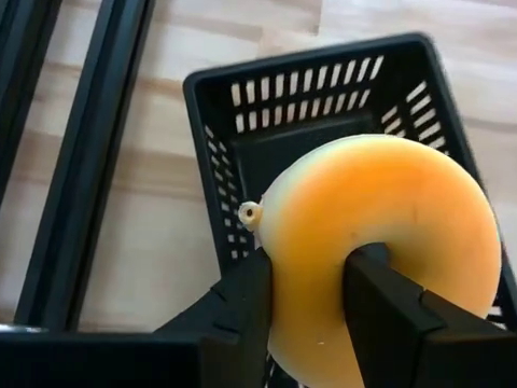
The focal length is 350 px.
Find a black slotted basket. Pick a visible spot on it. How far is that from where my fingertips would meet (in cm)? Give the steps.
Where the fingertips would meet: pixel (307, 258), depth ≈ 11.0 cm
Black slotted basket: pixel (274, 106), depth ≈ 16.8 cm
Forward = object depth - fingertip depth = 16.8 - 11.0 = 5.8 cm
Right of the fingertips ≈ -1.1 cm
Down from the fingertips ≈ -6.3 cm
Total distance = √(forward² + right² + down²) = √(5.8² + (-1.1)² + (-6.3)²) = 8.6 cm
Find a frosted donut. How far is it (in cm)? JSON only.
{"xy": [374, 189], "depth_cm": 9.0}
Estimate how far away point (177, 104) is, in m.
0.20
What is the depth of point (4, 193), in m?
0.18
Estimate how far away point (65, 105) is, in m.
0.19
